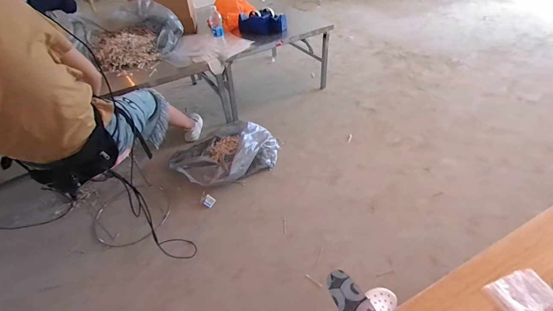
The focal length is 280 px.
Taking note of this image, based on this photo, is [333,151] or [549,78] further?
[549,78]

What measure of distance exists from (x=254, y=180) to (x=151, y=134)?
21.46 inches

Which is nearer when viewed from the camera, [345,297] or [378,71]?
[345,297]

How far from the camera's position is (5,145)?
726mm

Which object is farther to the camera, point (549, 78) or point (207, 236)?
point (549, 78)

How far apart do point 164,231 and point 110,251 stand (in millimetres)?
235

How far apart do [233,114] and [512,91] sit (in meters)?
1.840

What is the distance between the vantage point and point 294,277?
3.529 ft

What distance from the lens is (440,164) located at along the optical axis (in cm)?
145.7

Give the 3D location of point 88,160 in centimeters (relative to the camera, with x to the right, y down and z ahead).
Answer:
(-56.6, 1.5, 83.0)

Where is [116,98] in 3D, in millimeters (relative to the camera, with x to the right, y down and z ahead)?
(-595, -212, 1023)

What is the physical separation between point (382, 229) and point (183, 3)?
1.660 m

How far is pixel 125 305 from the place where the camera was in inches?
40.70

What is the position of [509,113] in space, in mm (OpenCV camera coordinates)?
(1420, -257, 1683)

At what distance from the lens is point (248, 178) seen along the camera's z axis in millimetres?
1434

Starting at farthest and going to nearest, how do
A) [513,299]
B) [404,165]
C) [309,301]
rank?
[404,165]
[309,301]
[513,299]

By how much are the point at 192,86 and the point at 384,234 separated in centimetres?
176.3

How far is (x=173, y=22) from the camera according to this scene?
1537 millimetres

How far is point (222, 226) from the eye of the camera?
124.8 cm

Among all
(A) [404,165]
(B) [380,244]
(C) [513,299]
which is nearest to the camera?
(C) [513,299]

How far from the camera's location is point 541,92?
5.942ft

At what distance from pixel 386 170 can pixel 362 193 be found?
8.22 inches

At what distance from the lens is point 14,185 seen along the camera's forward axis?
1.226 m
